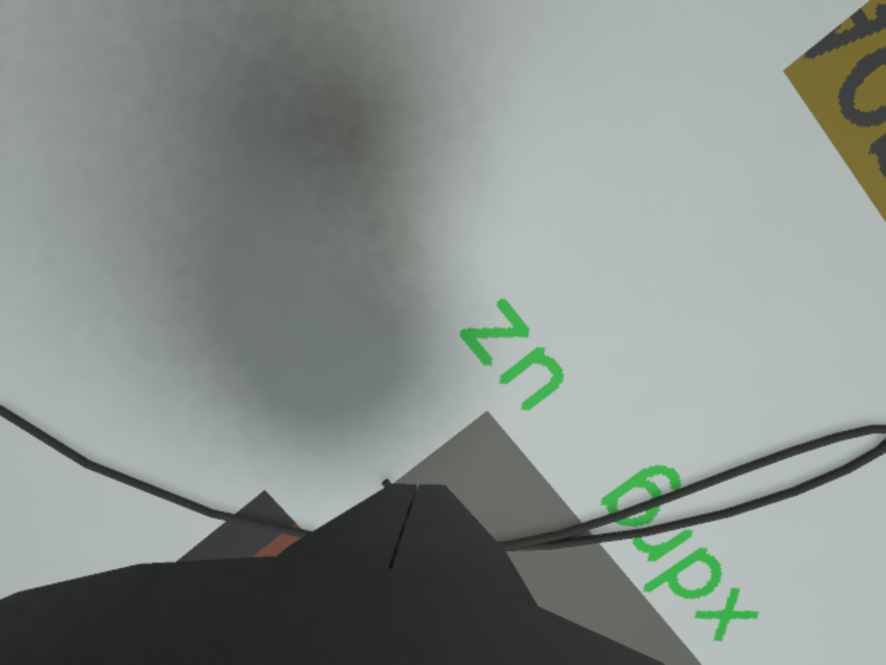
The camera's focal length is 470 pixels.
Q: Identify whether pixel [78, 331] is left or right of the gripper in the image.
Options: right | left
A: left
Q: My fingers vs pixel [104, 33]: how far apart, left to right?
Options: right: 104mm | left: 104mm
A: left: 104mm
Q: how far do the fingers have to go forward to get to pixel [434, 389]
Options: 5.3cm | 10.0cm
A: 5.3cm
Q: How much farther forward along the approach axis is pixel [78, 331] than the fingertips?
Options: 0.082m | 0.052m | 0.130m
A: 0.052m
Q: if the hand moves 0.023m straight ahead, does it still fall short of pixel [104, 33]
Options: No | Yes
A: Yes
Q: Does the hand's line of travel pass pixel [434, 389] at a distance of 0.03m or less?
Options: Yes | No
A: Yes
